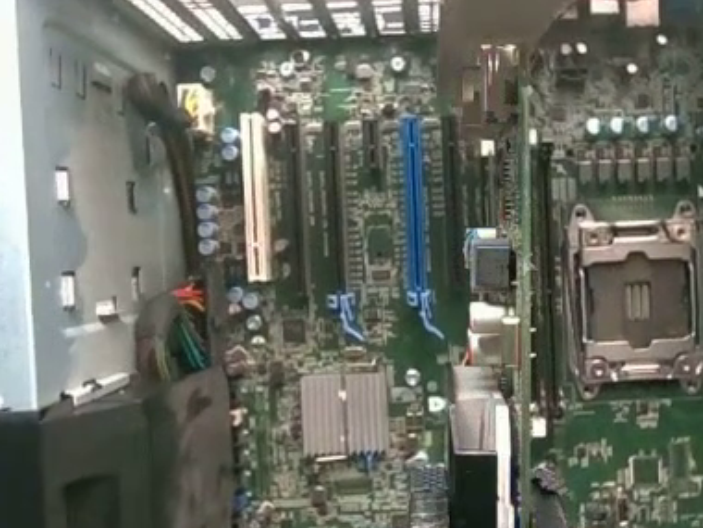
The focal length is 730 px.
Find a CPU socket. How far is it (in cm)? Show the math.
Position in the image: (633, 293)
Edge pixels: (637, 222), (640, 381)
Size in the image = sqrt((640 - 637)^2 + (381 - 222)^2) = 159 px
True size: about 8.4 cm
Distance from the camera = focal length * true size / size in the image = 730 * 8.4 / 159 = 38.6 cm
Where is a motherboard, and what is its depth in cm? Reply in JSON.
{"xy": [581, 223], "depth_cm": 38.6}
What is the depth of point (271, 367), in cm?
38.5
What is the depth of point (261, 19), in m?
0.346
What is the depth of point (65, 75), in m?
0.271
